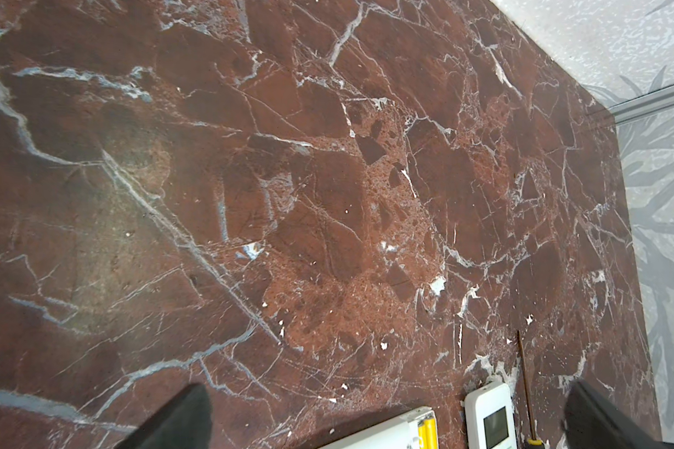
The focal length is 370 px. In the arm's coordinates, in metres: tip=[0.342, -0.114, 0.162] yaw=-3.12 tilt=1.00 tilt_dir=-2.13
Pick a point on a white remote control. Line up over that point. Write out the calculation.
White remote control: pixel (487, 404)
Spot straight below the gripper: (204, 362)
Error right in the picture ≈ 0.233 m
Error up in the picture ≈ -0.045 m
Picture right, in the arm's axes = (cos(yaw), sin(yaw)) = (cos(-3.12), sin(-3.12)) = (-1.000, -0.022)
Picture up, in the arm's axes = (-sin(yaw), cos(yaw)) = (0.022, -1.000)
Move = error right × picture right + error up × picture up = 0.233 × (-1.000, -0.022) + (-0.045) × (0.022, -1.000) = (-0.234, 0.040) m
Target = tip + move = (0.342, -0.114) + (-0.234, 0.040) = (0.108, -0.074) m
Distance to move = √((-0.234)² + 0.040²) = 0.237 m
Lined up before moving (within 0.02 m)? 0.237 ≥ 0.02, so no
